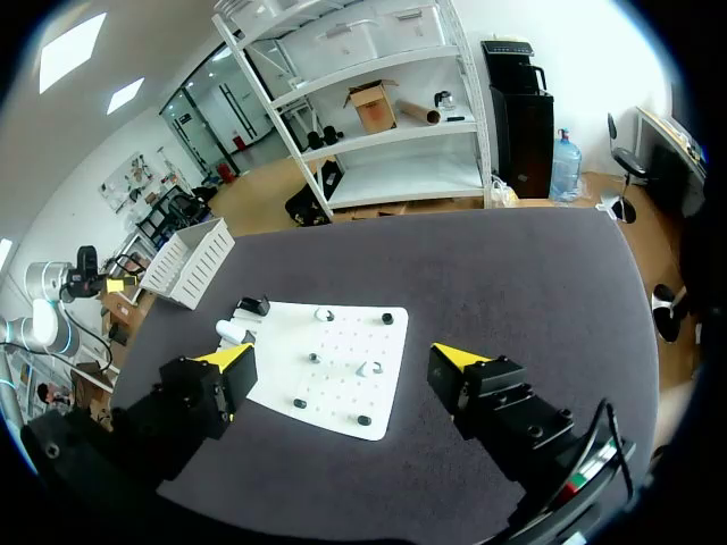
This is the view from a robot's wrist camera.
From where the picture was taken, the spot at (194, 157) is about 138.9 in away.
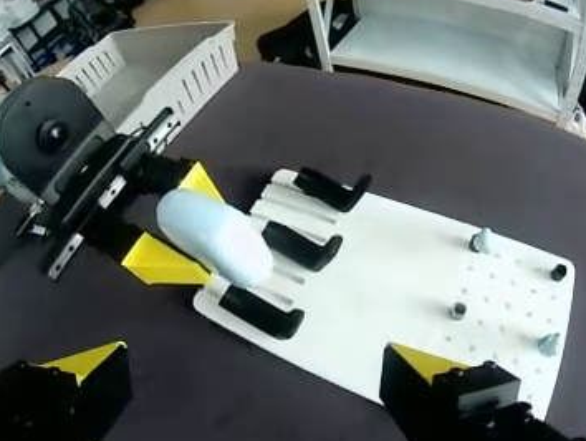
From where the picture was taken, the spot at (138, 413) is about 9.4 in away.
